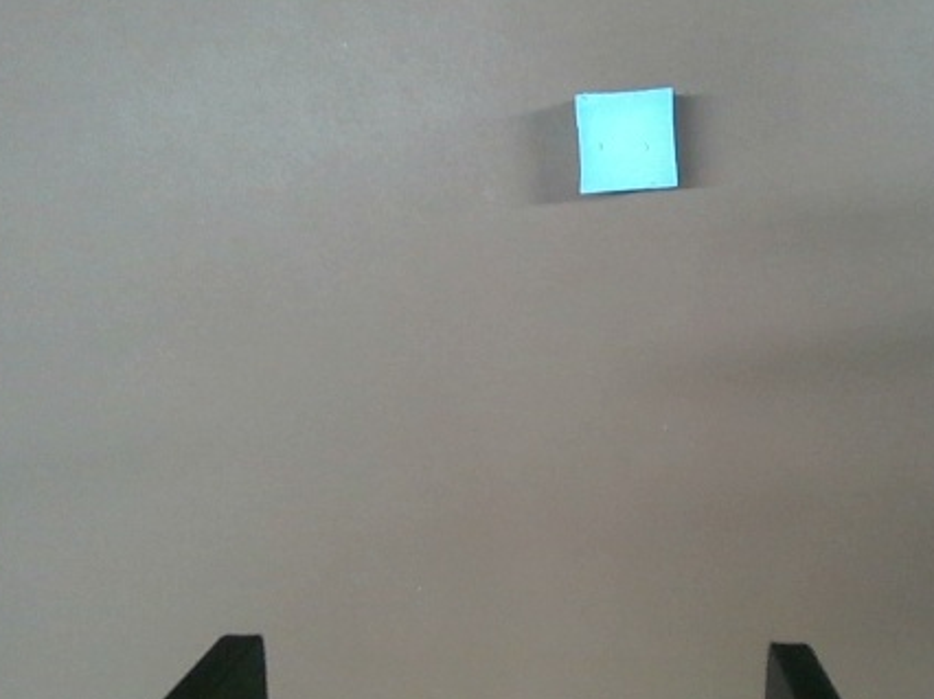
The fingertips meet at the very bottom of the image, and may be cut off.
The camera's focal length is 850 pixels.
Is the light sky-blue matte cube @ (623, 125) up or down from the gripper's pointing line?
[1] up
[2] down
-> 1
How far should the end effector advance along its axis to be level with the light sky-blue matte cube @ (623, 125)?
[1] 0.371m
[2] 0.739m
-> 1
